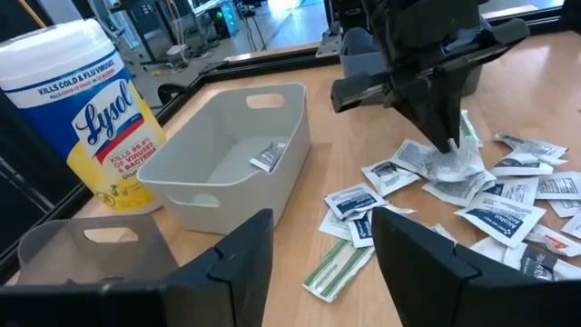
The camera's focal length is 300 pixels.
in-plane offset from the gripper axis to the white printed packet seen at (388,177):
9.0 centimetres right; 6.2 centimetres down
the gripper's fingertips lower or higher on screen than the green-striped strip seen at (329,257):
higher
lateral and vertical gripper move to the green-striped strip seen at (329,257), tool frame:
2.2 centimetres right; 10.9 centimetres down
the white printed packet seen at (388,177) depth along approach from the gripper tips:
19.3 centimetres
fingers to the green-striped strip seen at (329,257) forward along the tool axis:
12.1 centimetres
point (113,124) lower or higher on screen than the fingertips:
higher
